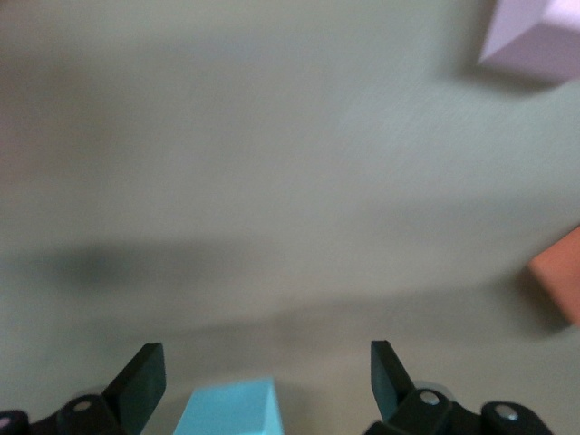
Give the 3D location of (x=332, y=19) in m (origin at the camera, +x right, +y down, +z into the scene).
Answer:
(0.027, -0.132, 0.231)

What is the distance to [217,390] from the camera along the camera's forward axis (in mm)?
258

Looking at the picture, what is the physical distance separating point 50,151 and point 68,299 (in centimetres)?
10.8

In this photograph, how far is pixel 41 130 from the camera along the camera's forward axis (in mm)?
243

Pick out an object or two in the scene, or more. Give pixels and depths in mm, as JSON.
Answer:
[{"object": "blue block", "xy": [231, 410], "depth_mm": 226}]

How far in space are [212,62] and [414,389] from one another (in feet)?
0.731

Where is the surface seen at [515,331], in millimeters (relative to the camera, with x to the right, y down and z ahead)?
(162, 82, 253)

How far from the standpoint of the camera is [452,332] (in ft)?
0.832

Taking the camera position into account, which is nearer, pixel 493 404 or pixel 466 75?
pixel 493 404

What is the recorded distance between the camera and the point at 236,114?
0.784ft

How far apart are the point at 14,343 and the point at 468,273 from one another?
1.115ft

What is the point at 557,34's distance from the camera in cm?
18.6

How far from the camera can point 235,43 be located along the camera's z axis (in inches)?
9.20

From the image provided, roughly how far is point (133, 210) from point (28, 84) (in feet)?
0.365

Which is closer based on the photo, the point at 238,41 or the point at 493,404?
the point at 493,404

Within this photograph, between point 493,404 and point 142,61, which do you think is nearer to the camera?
point 493,404

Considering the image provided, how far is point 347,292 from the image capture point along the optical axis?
252 millimetres

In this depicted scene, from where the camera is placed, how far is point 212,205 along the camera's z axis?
24.7cm
